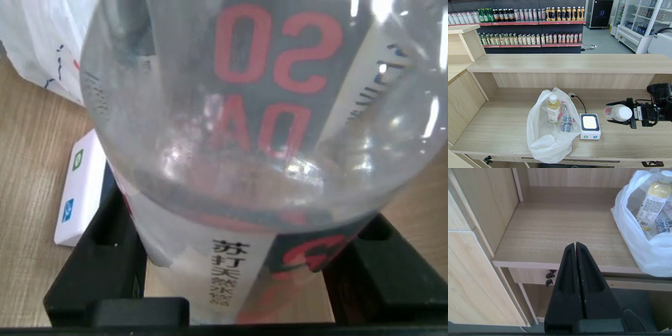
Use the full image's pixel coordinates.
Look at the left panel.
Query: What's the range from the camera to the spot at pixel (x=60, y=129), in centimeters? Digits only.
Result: 28.2
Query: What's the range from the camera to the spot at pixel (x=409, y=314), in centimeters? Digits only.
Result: 6.7
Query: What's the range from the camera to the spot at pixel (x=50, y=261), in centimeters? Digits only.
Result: 24.2
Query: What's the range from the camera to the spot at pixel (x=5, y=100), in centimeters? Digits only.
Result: 25.9
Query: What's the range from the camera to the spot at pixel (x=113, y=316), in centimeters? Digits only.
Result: 6.1
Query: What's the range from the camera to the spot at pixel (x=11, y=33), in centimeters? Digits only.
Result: 26.1
